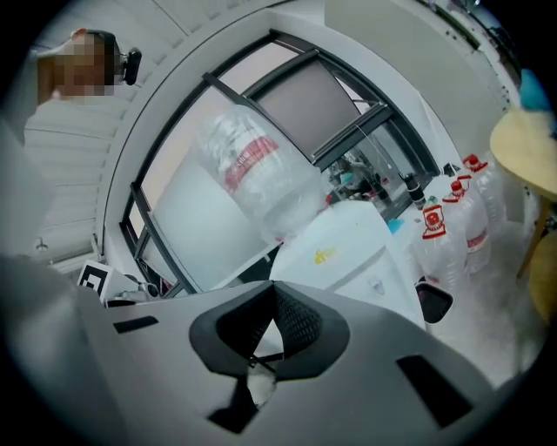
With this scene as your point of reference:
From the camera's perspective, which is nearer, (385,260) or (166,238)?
(385,260)

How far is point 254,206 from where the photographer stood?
338 millimetres

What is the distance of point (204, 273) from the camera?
1.238 metres

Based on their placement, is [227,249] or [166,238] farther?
[166,238]

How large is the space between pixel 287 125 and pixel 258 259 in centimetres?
113.0

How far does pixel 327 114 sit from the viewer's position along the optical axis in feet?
2.826

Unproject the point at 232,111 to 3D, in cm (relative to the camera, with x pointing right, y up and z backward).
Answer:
(-13.2, 32.1, -31.5)

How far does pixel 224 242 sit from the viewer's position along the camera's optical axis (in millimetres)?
1132

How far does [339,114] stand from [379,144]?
0.616m

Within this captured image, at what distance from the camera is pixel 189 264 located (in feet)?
4.142

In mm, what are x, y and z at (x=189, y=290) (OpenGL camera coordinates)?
(-987, -808, -1204)

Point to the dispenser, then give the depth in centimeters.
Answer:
(348, 253), 25.9 centimeters

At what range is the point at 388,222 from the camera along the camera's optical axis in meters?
0.779

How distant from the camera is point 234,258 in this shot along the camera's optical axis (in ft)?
3.742

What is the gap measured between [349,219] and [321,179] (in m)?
0.161

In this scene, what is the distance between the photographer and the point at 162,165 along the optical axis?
46.59 inches

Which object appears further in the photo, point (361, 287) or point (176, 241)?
point (176, 241)

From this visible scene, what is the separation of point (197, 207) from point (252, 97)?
108.6cm
